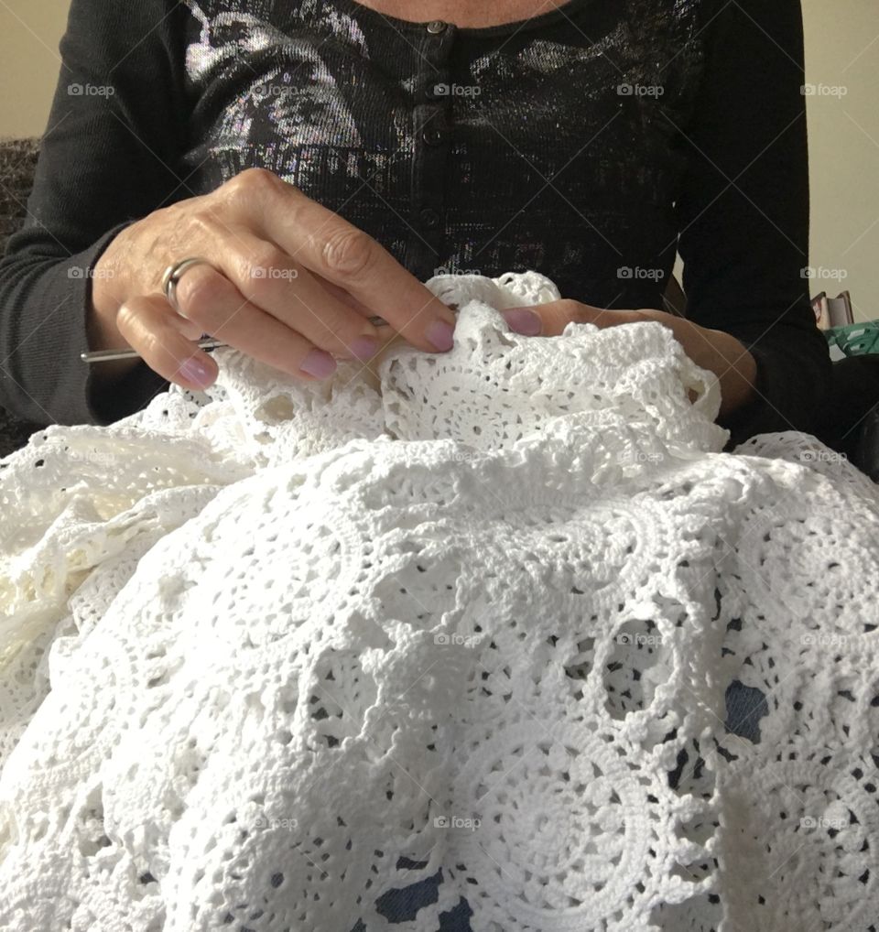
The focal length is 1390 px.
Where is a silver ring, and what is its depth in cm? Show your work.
Position in the image: (175, 277)
Edges: (167, 298), (195, 255)
Apparent size = sqrt((195 - 167)^2 + (298 - 255)^2) = 51 px
Real size: about 1.9 cm
Depth = focal length * real size / apparent size = 1390 * 1.9 / 51 = 51.8 cm
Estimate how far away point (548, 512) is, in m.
0.43
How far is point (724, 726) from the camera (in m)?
0.39
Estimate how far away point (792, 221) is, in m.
0.71
